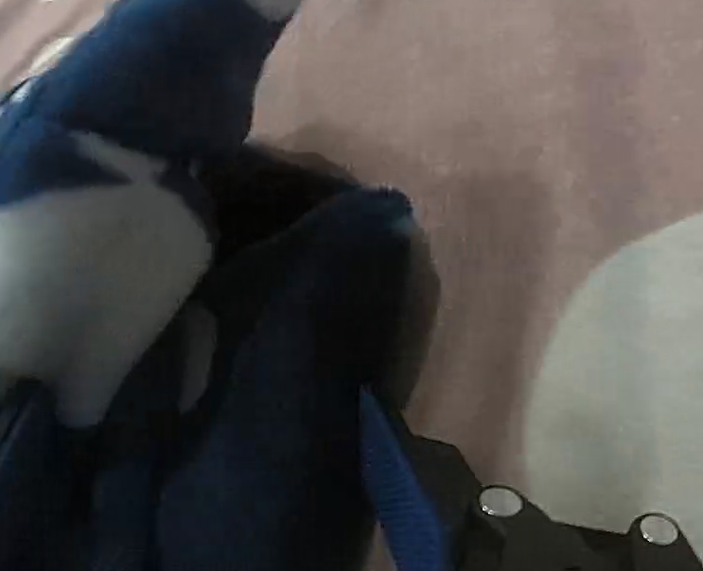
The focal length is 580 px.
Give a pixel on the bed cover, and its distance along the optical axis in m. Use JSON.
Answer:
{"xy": [668, 110], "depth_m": 0.104}

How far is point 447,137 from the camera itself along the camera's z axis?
0.14m

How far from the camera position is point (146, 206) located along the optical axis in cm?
9.3

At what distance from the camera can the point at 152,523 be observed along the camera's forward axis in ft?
0.32

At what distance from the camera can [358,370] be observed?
0.370 ft

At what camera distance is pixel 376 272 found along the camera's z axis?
0.12 metres

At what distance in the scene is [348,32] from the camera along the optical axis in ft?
0.57

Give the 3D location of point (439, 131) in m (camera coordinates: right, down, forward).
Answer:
(0.023, -0.037, 0.139)

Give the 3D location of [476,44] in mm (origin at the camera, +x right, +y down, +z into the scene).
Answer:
(35, -60, 141)

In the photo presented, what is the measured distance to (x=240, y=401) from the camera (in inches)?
4.15

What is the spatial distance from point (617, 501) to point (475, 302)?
1.92 inches

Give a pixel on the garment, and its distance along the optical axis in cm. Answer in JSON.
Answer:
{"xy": [99, 166], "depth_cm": 8.8}

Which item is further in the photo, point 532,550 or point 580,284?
point 580,284

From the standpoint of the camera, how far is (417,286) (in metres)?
0.12

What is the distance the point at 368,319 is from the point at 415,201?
0.114 feet

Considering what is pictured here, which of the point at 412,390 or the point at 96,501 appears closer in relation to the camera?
the point at 96,501

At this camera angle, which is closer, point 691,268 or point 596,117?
point 691,268

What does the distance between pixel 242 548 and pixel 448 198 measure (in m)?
0.08

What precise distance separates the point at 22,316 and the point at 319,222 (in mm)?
59
